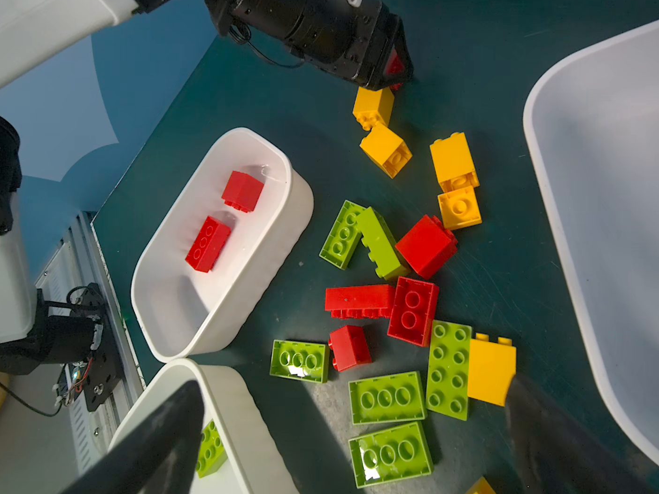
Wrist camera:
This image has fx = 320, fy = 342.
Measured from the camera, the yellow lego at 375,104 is 13 inches away.
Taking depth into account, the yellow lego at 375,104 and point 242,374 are 12 inches apart.
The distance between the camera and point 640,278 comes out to 8 inches.
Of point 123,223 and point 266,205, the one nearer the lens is point 266,205.
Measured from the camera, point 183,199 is 16 inches away.
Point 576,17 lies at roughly 10 inches from the camera.
